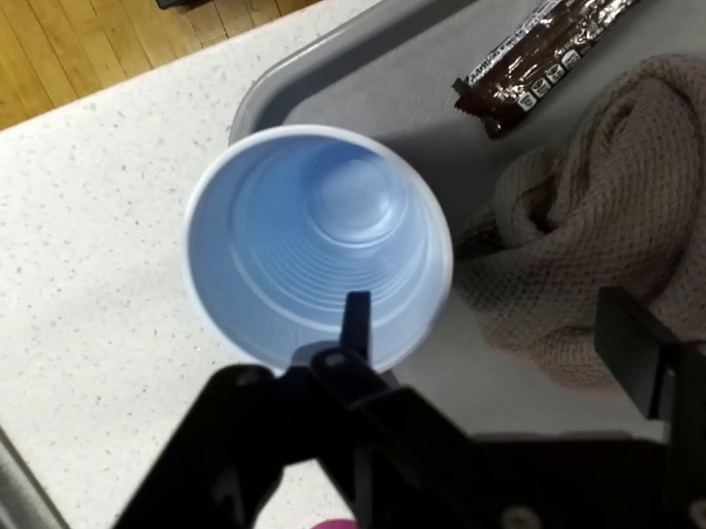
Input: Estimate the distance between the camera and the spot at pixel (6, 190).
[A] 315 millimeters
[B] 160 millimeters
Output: [A] 315 millimeters
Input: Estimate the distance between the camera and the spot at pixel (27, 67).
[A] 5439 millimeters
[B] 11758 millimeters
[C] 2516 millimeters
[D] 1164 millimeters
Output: [D] 1164 millimeters
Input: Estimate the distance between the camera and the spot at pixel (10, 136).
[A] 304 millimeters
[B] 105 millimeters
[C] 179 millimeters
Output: [A] 304 millimeters
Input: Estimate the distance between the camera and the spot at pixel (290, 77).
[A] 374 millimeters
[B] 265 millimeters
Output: [B] 265 millimeters
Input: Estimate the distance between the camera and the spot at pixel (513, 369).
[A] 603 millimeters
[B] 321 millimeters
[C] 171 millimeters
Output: [B] 321 millimeters
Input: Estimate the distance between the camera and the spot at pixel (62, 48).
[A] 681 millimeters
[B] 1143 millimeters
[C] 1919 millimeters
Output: [B] 1143 millimeters
